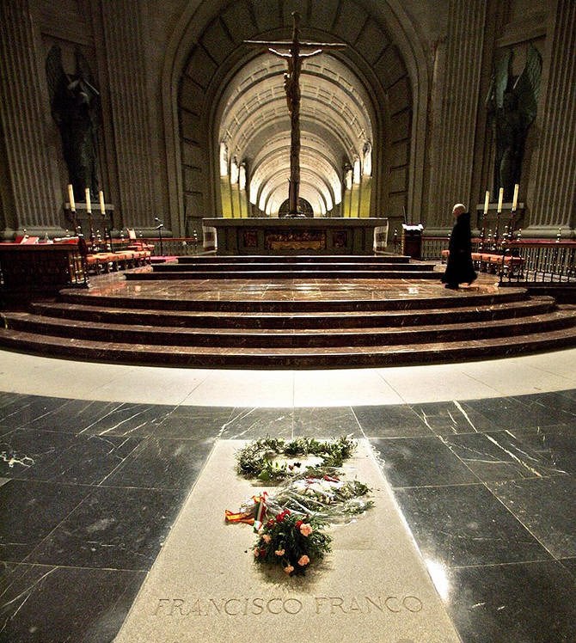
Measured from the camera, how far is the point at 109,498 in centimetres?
204

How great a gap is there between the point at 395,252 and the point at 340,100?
11344mm

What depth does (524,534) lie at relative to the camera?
176cm

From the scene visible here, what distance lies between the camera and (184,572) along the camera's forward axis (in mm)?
1538

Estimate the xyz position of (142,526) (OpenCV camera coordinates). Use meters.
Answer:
(-0.74, 1.04, 1.82)

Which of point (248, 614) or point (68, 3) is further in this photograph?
point (68, 3)

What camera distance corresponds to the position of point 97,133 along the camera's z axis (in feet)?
43.2

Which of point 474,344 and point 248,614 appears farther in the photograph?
point 474,344

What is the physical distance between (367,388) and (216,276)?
5259 mm

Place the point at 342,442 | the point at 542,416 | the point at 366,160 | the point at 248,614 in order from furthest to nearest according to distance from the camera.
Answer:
the point at 366,160
the point at 542,416
the point at 342,442
the point at 248,614

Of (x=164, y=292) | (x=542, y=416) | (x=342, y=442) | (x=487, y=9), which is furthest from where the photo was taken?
(x=487, y=9)

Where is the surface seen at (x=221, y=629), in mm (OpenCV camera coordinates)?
(-241, 1115, 1299)

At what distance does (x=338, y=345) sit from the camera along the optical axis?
4684mm

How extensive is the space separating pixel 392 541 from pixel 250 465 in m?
0.94

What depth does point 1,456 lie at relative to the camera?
247 centimetres

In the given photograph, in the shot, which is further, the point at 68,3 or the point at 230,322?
the point at 68,3

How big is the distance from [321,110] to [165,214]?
1542cm

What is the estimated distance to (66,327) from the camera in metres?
5.22

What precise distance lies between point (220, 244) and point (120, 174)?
23.4ft

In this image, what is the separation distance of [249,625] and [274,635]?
0.10m

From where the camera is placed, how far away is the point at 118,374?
412 centimetres

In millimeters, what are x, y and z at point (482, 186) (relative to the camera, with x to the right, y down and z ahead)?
(7172, -4955, 13219)

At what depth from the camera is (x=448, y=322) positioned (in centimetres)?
527
